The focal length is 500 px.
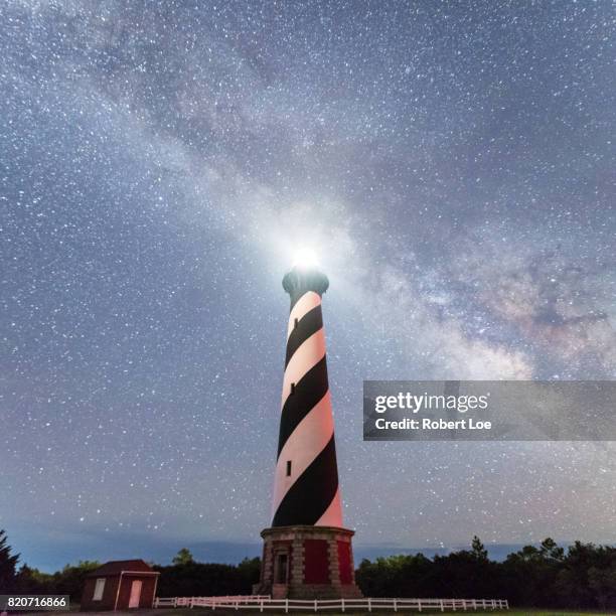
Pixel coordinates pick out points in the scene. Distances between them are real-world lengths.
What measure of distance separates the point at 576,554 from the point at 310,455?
20875 mm

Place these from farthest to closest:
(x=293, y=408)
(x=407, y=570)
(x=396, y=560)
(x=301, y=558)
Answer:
(x=396, y=560), (x=407, y=570), (x=293, y=408), (x=301, y=558)

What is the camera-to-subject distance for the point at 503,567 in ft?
116

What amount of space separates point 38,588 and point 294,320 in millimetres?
31562

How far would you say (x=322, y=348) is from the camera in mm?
32469

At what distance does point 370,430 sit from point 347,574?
24.7 feet

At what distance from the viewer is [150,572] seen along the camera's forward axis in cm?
2953

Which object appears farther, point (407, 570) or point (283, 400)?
point (407, 570)

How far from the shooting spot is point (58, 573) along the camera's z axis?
53.6 m

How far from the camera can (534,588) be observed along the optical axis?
33500 millimetres

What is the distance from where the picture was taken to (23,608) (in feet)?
102

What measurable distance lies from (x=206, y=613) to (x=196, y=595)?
1714 cm

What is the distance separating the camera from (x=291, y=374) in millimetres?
31547

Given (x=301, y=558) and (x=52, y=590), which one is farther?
(x=52, y=590)

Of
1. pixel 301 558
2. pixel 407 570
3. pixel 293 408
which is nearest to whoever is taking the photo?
pixel 301 558

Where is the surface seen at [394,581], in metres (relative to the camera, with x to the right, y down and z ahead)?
(6.32, 20.07, 36.91)

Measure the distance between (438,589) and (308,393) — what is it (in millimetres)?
17558

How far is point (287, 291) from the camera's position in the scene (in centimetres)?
3581

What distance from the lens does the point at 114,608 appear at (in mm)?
27766

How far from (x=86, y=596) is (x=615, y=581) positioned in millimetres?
30994

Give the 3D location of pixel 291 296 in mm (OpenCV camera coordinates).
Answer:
(-1156, -806, 34969)

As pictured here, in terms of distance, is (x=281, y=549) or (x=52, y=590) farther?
(x=52, y=590)

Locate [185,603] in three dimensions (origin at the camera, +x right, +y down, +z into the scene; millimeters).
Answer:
(-6401, 15462, 26297)
